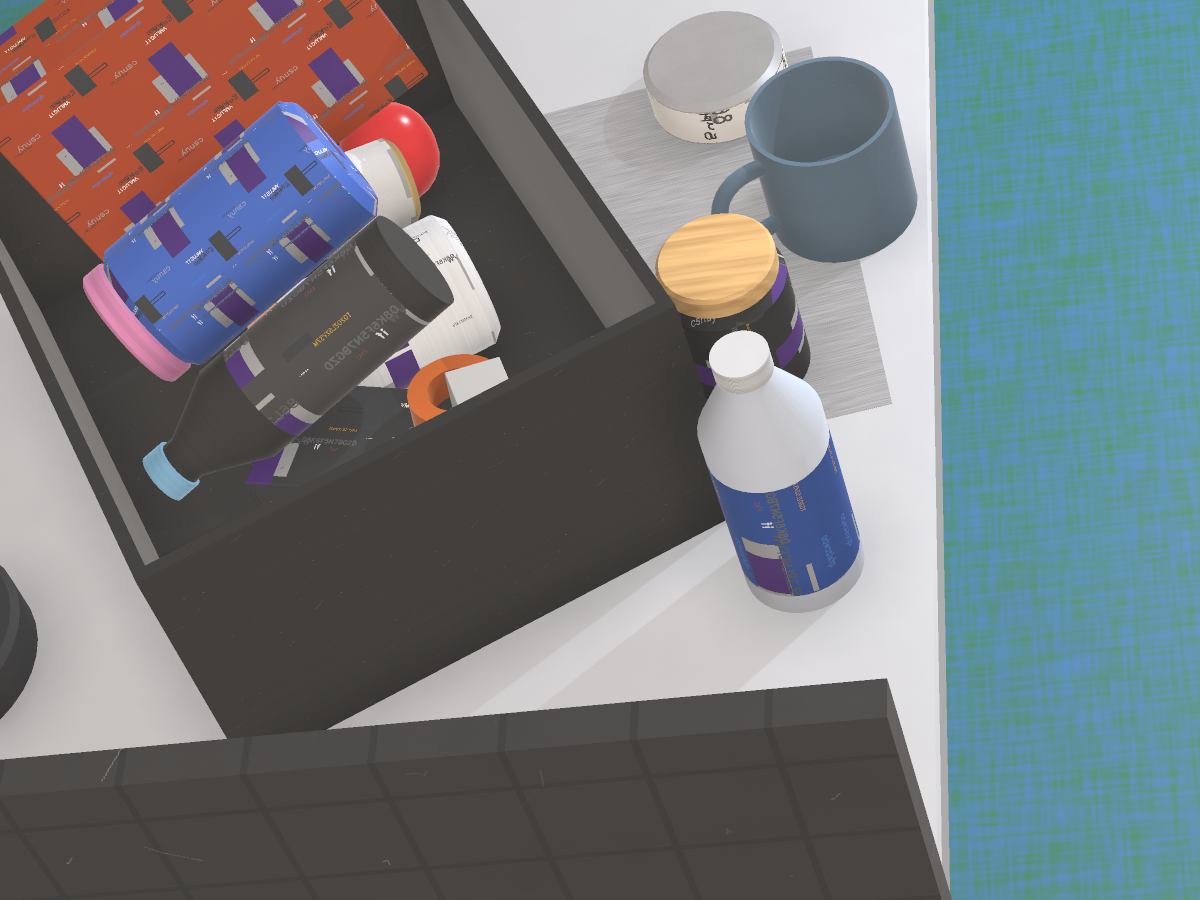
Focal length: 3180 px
From the viewpoint of this shot, is the bottle at 303,356 under 3 m away? Answer yes or no.
Answer: yes
Distance of the mug at 838,190 from the lens? Round it.
Answer: 1.8 m
Of pixel 22,1 and the jar at 732,290, which lies nearer to the camera?
Answer: the jar at 732,290
Pixel 1066,698 is how far from the camera? Round it.
Answer: 2.5 m
From the camera, how far is the can at 711,74? Round it.
Answer: 1.9 m
How much distance lies between the bottle at 303,356 and the mug at 838,190, point to point? Round it.
Answer: 0.3 m
Check whether pixel 794,146 lies at a greater depth than pixel 951,213. Answer yes or no.
Answer: no
